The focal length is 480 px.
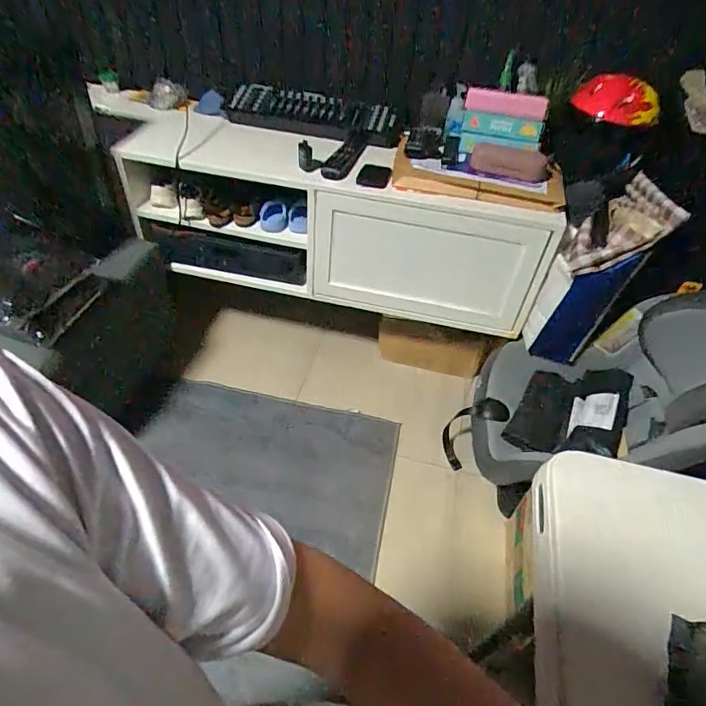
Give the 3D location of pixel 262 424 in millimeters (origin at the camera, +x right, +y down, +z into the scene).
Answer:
(-266, 209, 1404)

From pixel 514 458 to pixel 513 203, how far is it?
0.584 m

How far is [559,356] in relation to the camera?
1.272 metres

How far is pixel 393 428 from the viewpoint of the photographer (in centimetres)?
135.2

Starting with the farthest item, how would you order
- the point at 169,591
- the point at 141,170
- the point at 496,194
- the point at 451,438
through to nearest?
the point at 451,438 > the point at 141,170 > the point at 496,194 > the point at 169,591

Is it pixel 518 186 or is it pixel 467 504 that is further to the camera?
pixel 467 504

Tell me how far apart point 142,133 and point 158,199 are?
161mm

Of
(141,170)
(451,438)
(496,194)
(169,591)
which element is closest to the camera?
(169,591)

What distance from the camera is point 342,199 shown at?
43.80 inches

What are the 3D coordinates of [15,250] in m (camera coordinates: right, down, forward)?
(-0.658, -0.200, 0.934)

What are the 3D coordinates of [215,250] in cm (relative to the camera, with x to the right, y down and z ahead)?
(-37.6, -28.1, 131.2)

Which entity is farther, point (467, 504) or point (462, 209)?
point (467, 504)

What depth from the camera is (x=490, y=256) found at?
1.144 metres

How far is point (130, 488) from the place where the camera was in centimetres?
25.7

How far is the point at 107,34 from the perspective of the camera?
132.9 centimetres

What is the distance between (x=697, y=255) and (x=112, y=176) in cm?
140.5

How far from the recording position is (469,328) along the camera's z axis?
1.286m

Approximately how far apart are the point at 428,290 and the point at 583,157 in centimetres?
45.7

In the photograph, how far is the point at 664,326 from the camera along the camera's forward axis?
112.6 centimetres

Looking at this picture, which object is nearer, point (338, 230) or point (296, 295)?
point (338, 230)

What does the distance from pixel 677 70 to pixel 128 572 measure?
4.701 feet

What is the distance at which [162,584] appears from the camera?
0.258 metres

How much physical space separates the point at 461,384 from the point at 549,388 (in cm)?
32.6
